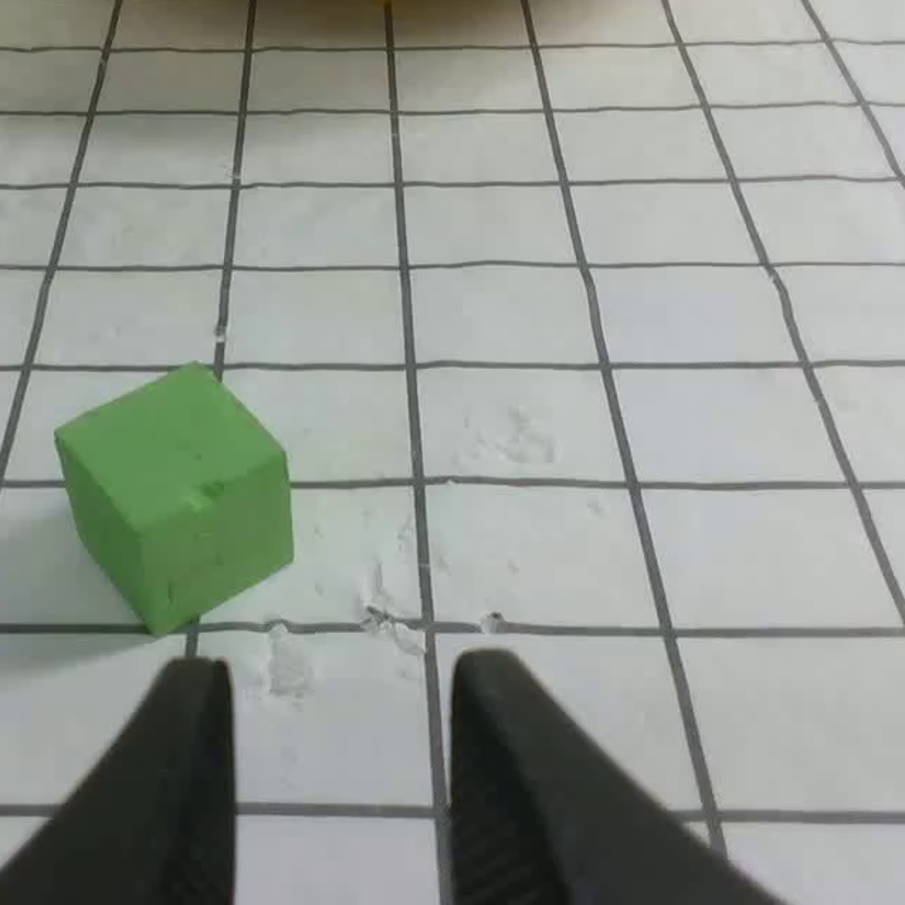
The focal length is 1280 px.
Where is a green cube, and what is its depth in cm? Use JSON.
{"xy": [176, 494], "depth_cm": 24.0}
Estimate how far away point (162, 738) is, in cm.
9.7
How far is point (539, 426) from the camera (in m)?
0.30
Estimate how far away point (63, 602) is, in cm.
26.7
